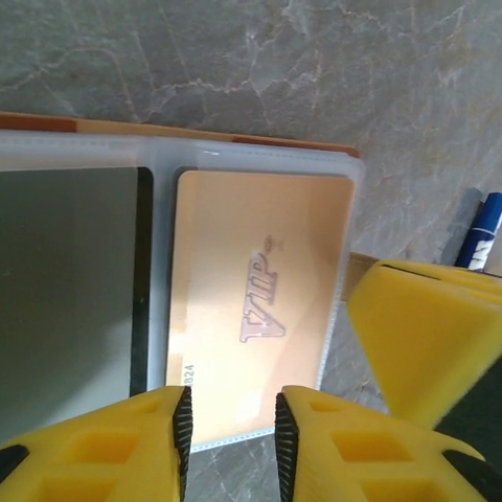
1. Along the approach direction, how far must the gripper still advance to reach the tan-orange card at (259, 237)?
roughly 3.5 centimetres
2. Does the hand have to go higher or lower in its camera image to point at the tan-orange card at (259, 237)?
up
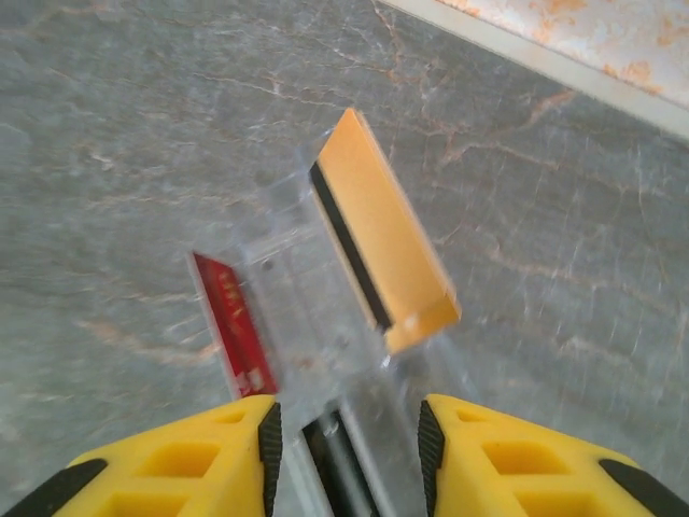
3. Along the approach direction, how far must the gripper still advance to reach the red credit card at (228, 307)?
roughly 14.0 centimetres
